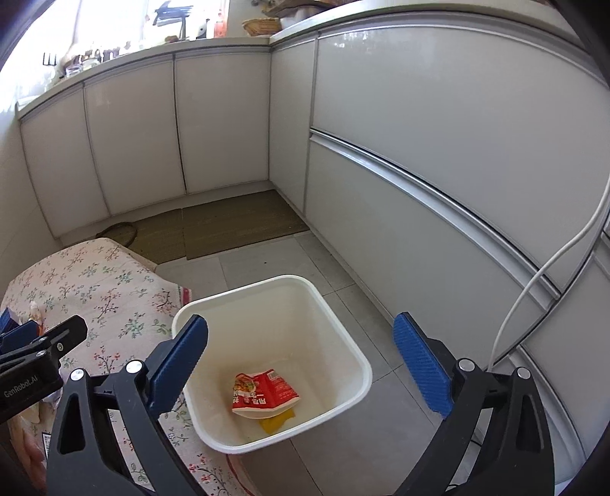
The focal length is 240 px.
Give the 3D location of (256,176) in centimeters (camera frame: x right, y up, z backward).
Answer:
(-21.3, 36.6, -108.6)

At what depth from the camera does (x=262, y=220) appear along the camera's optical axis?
98.2cm

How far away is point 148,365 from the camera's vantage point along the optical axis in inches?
2.58

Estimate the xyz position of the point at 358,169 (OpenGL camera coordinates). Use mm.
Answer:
(135, 193, -517)

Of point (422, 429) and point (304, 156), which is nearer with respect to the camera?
point (422, 429)

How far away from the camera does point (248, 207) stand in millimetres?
1057

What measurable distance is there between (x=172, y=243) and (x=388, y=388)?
0.89 m

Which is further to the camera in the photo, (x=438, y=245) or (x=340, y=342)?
(x=438, y=245)

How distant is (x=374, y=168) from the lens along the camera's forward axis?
1.530 feet

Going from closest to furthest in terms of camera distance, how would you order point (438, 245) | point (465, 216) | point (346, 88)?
point (465, 216) → point (438, 245) → point (346, 88)

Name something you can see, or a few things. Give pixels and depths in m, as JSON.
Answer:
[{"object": "white bin", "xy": [355, 363], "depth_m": 0.280}, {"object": "crushed red noodle cup", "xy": [263, 393], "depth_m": 0.420}, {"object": "yellow scrap", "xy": [276, 422], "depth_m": 0.398}]

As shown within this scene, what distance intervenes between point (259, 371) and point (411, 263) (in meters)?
0.40

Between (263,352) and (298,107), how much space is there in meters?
0.73

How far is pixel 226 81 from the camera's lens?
73.7 centimetres

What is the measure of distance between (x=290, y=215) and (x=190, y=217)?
17.97 inches

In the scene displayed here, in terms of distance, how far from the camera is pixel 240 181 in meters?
1.07

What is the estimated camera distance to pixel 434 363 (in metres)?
0.07

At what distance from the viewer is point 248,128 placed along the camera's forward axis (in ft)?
3.01
